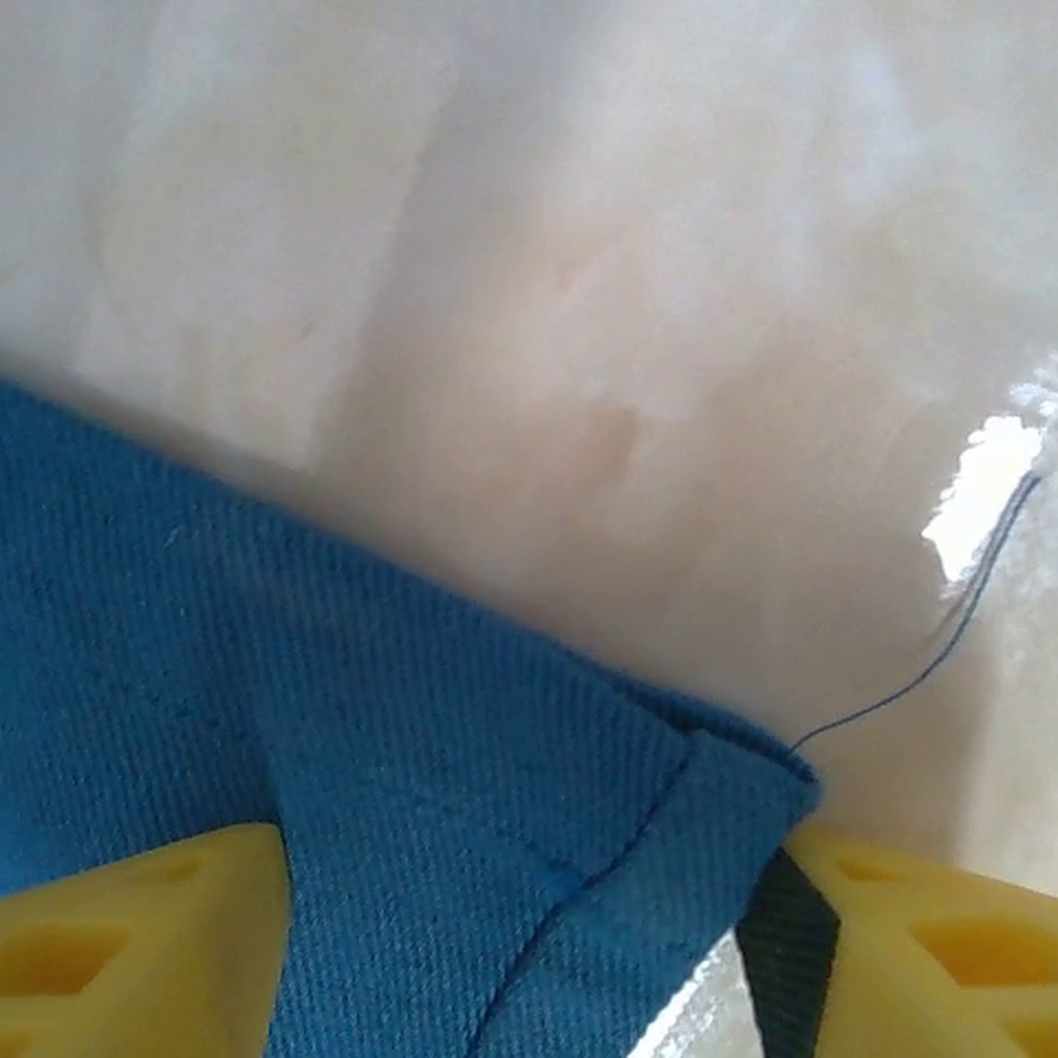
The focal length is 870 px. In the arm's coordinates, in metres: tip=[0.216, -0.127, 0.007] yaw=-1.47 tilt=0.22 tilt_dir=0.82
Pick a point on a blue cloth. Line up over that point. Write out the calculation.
Blue cloth: pixel (87, 655)
Going straight down, the gripper lands at: (521, 866)
Error right in the picture ≈ -0.043 m
Error up in the picture ≈ 0.024 m
Picture right, in the arm's axes = (cos(yaw), sin(yaw)) = (cos(-1.47), sin(-1.47)) = (0.101, -0.995)
Picture up, in the arm's axes = (-sin(yaw), cos(yaw)) = (0.995, 0.101)
Move = error right × picture right + error up × picture up = -0.043 × (0.101, -0.995) + 0.024 × (0.995, 0.101) = (0.020, 0.045) m
Goal = tip + move = (0.216, -0.127) + (0.020, 0.045) = (0.236, -0.082) m
Distance to move = √(0.020² + 0.045²) = 0.049 m
Already lined up (within 0.02 m)? 0.049 ≥ 0.02, so no
